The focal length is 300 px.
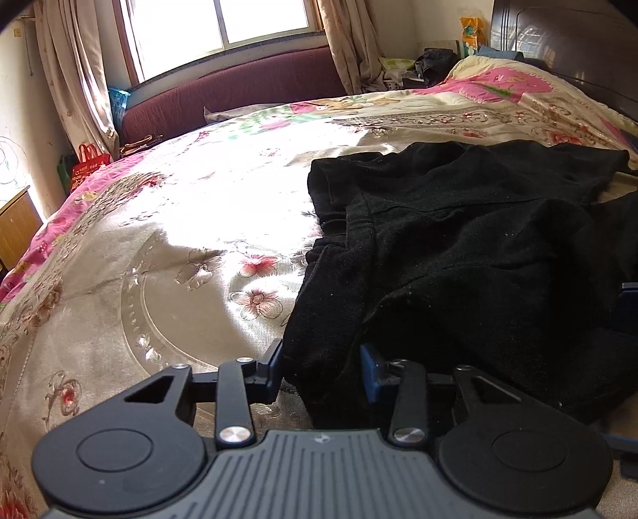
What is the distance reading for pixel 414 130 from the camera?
0.49m

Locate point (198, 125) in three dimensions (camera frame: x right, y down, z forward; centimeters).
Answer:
(-81.7, -101.1, 169.1)

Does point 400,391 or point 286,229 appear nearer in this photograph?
point 400,391

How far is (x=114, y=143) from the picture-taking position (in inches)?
60.63

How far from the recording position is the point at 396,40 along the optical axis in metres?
1.65

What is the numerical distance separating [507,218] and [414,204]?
9.4 cm

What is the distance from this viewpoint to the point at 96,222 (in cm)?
43.0

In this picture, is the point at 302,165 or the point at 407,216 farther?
the point at 302,165

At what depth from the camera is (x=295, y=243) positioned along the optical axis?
276 mm

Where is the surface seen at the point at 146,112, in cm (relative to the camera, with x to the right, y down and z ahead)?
(-120.1, -112.8, 156.4)

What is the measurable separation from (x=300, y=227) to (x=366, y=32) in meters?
2.09

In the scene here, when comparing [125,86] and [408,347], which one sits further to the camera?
[125,86]

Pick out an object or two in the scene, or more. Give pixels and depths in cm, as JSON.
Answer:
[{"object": "black pants", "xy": [458, 255], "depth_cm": 19.0}, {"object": "bed", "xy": [166, 223], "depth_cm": 34.4}]

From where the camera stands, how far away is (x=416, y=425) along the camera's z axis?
0.06m

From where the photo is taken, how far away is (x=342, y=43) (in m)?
1.57

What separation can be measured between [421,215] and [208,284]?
19.1cm

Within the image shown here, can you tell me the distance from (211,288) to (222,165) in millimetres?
365

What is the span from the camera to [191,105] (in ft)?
5.34
